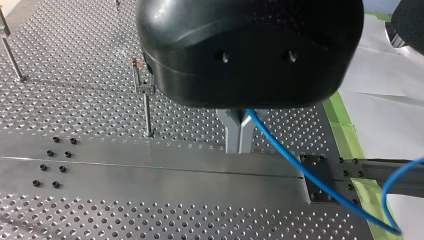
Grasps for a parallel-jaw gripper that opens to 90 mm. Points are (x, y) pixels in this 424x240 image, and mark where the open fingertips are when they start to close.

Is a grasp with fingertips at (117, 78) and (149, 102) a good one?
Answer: No

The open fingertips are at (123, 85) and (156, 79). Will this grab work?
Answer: Yes

